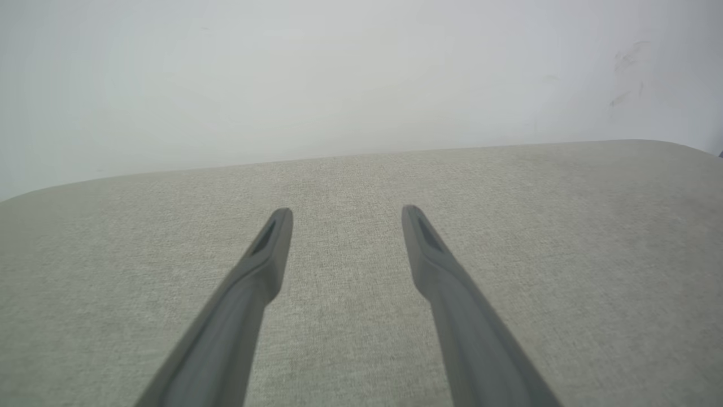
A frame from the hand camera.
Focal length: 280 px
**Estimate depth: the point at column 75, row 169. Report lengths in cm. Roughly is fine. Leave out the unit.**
52

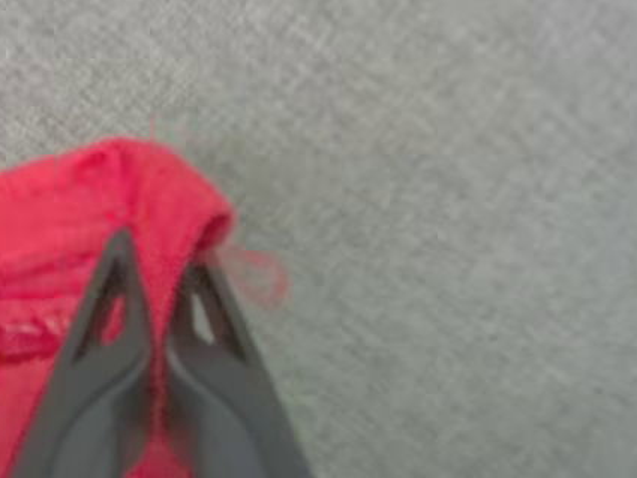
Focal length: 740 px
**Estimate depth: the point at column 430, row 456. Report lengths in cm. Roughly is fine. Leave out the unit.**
16

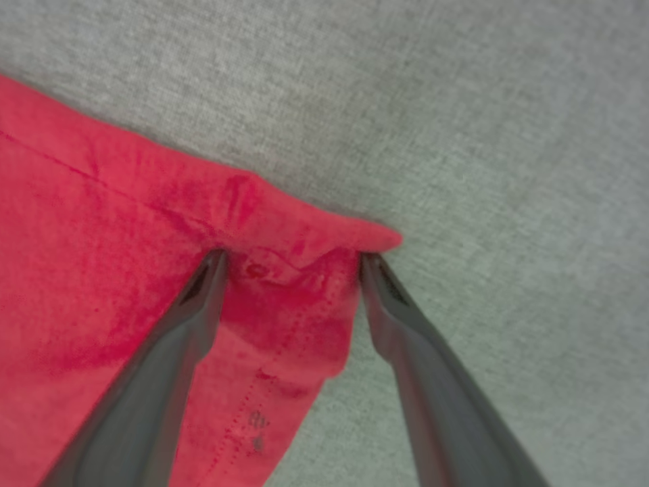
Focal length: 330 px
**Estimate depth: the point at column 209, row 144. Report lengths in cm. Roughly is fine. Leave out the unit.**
10

